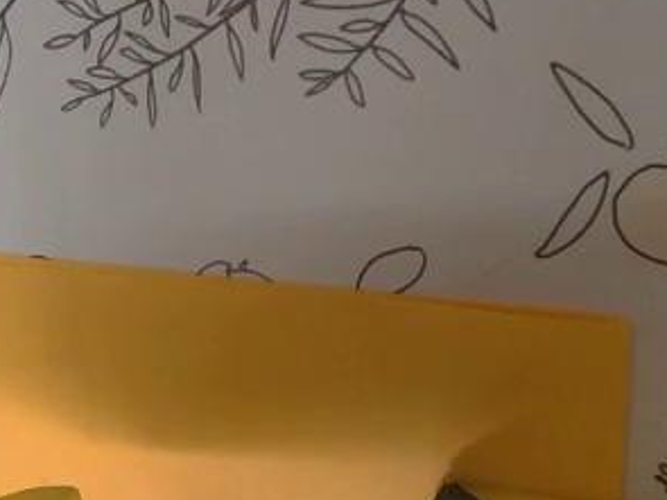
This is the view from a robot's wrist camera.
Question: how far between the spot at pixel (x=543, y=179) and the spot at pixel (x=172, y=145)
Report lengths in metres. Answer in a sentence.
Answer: distance from the spot at pixel (x=543, y=179) to the spot at pixel (x=172, y=145) is roughly 0.037m

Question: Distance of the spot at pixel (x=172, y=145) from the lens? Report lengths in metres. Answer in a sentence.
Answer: In this image, the depth of the spot at pixel (x=172, y=145) is roughly 0.090m.

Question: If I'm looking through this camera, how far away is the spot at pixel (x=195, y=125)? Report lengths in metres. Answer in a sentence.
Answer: In camera coordinates, the spot at pixel (x=195, y=125) has a depth of 0.088m.

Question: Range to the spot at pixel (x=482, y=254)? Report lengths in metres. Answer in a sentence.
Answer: The range from the camera to the spot at pixel (x=482, y=254) is 0.084m.

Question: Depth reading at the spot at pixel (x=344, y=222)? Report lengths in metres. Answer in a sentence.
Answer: From the viewpoint of this photo, the spot at pixel (x=344, y=222) is 0.087m away.

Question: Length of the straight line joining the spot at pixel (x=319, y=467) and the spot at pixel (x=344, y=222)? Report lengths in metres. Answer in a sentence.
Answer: The real-world distance between the spot at pixel (x=319, y=467) and the spot at pixel (x=344, y=222) is approximately 0.027m.

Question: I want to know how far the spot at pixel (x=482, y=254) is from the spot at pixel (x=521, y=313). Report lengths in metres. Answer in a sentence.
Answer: Measured in 3D, the distance from the spot at pixel (x=482, y=254) to the spot at pixel (x=521, y=313) is 0.007m.

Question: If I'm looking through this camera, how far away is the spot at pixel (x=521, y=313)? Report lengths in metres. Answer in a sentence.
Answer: Measured from the camera, the spot at pixel (x=521, y=313) is 0.084m away.

